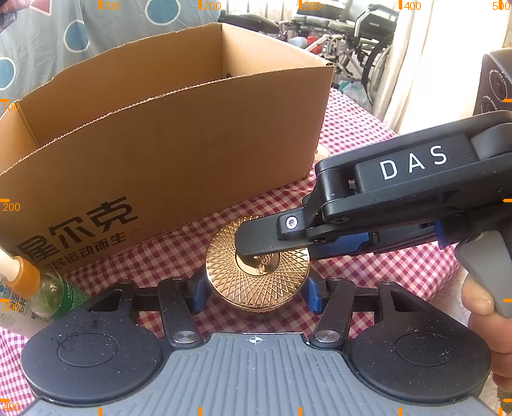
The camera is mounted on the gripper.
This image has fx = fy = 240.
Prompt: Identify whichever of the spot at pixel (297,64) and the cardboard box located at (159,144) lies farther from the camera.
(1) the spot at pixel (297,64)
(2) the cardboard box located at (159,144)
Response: 1

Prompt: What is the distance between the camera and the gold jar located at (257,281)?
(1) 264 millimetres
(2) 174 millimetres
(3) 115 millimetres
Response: 3

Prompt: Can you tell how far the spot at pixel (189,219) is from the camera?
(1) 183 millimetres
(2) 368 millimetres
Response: 1

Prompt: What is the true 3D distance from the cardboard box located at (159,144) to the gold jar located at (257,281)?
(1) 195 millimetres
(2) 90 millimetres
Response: 2

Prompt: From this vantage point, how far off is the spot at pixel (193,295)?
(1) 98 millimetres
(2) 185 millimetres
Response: 1

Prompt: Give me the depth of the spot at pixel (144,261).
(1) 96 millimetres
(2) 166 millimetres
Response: 2

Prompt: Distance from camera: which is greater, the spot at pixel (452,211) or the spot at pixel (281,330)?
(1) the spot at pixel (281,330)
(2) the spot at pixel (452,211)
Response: 1

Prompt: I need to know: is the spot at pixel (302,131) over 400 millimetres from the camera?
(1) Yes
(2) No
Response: 2

